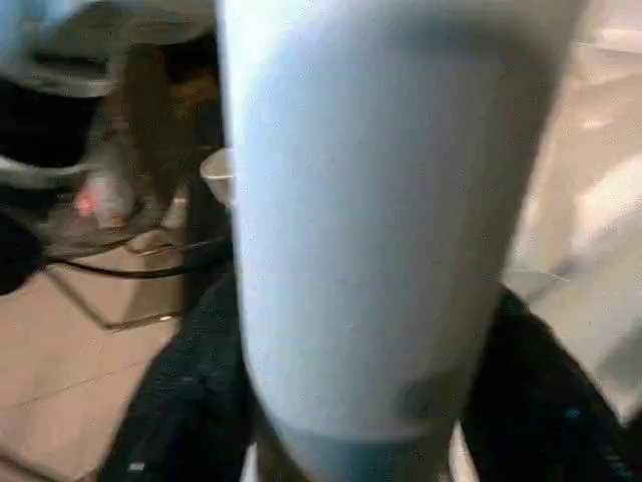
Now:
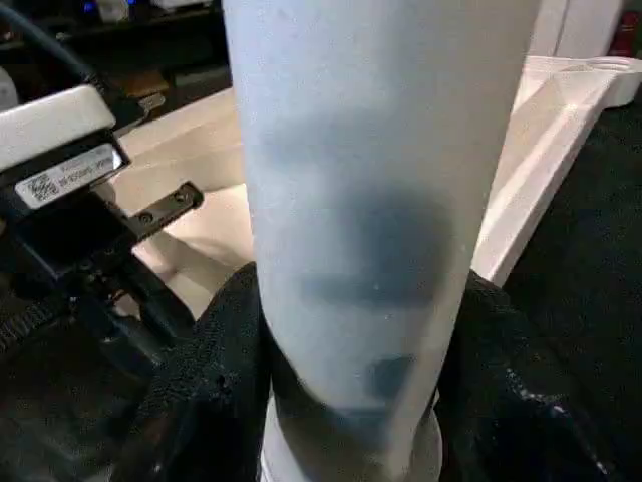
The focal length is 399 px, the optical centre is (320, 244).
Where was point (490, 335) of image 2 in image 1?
on the gripper
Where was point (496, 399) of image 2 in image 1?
on the gripper
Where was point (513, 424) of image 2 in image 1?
on the gripper
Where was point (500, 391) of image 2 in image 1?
on the gripper
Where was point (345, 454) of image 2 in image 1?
out of view
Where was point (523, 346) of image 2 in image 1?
on the gripper
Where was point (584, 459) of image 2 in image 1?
on the gripper
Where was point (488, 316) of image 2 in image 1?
on the gripper
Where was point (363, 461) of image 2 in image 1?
out of view
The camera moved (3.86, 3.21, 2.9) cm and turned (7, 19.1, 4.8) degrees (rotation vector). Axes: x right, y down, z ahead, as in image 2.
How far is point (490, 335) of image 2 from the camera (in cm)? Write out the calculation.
Same point in image 1: it moves with the camera, so can't triangulate
Depth ≈ 6.8 cm
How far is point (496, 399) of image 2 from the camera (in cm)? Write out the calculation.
Same point in image 1: it moves with the camera, so can't triangulate
Depth ≈ 6.4 cm
